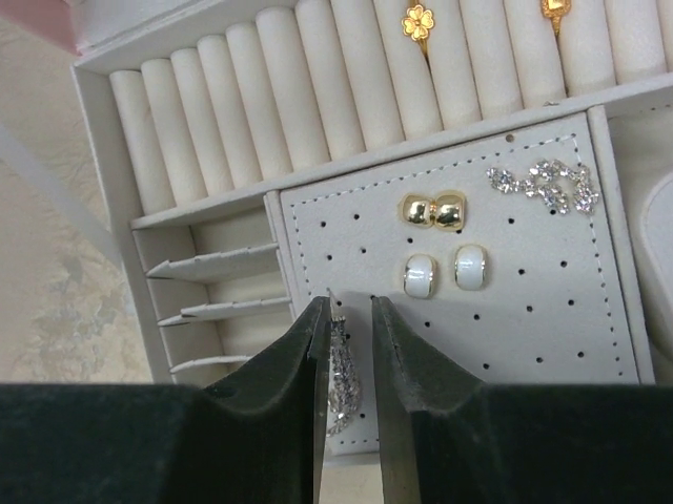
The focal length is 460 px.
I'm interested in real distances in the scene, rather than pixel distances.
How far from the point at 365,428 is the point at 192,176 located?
0.116 meters

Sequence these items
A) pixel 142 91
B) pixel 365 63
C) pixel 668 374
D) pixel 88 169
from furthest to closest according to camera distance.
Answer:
1. pixel 88 169
2. pixel 142 91
3. pixel 365 63
4. pixel 668 374

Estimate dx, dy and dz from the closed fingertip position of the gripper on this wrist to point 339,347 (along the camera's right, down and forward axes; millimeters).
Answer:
(-4, 15, 8)

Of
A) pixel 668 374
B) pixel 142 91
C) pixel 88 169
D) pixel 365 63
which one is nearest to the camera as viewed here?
pixel 668 374

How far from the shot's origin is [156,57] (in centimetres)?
18.0

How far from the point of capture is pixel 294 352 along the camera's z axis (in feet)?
0.315

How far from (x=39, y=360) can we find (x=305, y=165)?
0.272 metres

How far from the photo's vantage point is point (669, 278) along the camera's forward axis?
0.119 metres

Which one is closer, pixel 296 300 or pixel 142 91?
pixel 296 300

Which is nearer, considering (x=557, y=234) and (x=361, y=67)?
(x=557, y=234)

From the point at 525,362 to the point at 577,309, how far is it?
0.076 feet

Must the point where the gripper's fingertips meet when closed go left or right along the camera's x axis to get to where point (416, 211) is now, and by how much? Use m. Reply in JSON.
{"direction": "right", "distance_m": 0.021}

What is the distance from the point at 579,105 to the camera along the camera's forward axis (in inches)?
5.02

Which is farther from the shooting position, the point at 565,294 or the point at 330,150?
the point at 330,150

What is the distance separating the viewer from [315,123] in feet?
0.538

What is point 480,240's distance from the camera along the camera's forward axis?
0.143 metres

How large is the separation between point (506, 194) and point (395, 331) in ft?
0.199

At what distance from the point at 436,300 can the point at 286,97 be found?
90 millimetres

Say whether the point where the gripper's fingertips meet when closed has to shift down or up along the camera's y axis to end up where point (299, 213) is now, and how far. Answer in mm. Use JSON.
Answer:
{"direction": "up", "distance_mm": 31}

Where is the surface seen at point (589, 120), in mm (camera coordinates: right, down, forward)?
(73, -38, 129)

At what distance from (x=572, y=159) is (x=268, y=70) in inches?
4.26

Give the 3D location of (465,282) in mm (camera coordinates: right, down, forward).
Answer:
(40, 10, 142)

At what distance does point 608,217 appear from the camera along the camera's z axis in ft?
0.424

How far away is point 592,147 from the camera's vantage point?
0.427 ft

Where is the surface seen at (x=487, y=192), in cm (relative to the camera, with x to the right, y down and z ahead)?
(4.7, -1.9, 14.1)

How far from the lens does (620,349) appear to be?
5.14 inches

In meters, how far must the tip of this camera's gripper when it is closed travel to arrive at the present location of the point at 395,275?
0.018
